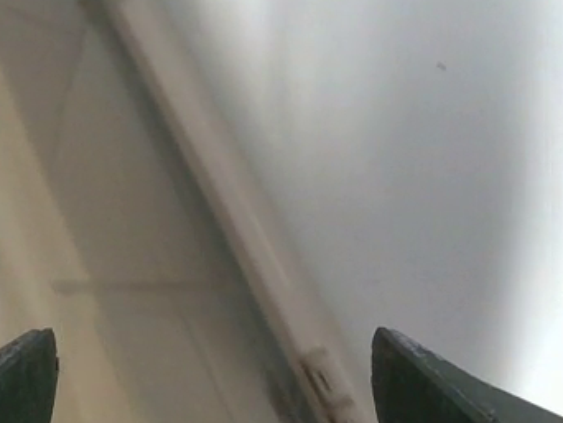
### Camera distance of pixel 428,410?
About 10.7 centimetres from the camera.

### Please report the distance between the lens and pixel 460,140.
32.3 centimetres from the camera.

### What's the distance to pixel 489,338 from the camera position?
Estimated at 30.5 centimetres.

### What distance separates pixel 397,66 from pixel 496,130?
6.0 centimetres or so.

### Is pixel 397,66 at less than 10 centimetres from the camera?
No.

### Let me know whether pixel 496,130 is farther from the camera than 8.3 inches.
Yes.

